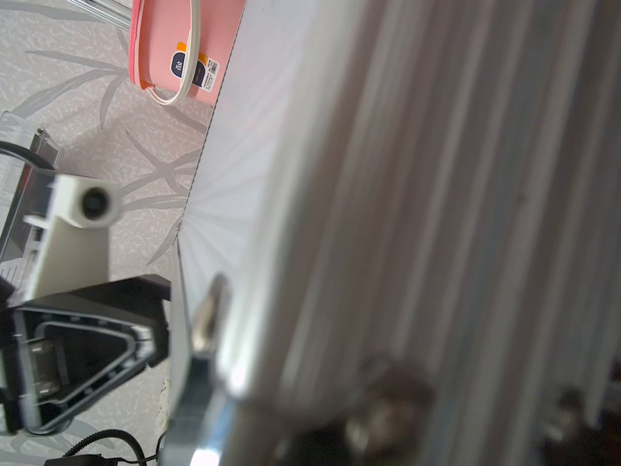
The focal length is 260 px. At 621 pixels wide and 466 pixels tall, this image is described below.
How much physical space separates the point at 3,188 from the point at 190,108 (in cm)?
40.9

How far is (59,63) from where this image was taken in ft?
1.722

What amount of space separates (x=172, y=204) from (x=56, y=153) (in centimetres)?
24.4

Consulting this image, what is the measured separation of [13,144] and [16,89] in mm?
188

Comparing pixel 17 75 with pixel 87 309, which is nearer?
pixel 87 309

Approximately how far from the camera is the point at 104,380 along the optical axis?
129 millimetres

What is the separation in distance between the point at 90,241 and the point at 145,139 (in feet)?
1.782

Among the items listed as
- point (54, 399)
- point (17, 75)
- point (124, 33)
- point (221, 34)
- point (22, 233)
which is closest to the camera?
point (54, 399)

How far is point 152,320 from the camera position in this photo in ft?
0.429

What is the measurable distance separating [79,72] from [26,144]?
230mm

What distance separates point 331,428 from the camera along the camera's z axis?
0.061 meters

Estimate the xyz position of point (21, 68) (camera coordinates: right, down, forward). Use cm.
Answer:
(-60.7, -32.2, 49.3)

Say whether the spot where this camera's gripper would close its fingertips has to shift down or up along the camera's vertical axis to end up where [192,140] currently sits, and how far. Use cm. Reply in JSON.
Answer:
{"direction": "up", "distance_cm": 27.8}

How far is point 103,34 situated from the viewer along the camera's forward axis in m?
0.566

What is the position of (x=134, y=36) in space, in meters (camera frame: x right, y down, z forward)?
(-0.253, -0.263, 0.354)

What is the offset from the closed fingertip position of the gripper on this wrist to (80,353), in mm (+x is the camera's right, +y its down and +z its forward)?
(-125, 14, 45)

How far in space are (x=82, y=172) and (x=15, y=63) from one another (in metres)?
0.231

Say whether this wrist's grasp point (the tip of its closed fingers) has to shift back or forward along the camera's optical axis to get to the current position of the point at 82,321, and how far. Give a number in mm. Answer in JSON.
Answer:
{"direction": "forward", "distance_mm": 36}

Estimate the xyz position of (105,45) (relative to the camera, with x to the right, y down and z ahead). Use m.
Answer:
(-0.478, -0.408, 0.568)

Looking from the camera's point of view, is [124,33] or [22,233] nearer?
[22,233]

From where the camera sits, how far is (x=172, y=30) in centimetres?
37.2

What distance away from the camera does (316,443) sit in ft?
0.201

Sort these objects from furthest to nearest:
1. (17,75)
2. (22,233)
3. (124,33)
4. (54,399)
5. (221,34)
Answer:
(124,33) > (17,75) > (22,233) > (221,34) > (54,399)

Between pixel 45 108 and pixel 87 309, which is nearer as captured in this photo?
pixel 87 309

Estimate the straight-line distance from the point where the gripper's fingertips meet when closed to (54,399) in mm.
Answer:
136

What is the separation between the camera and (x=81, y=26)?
54.5cm

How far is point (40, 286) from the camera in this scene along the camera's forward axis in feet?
0.505
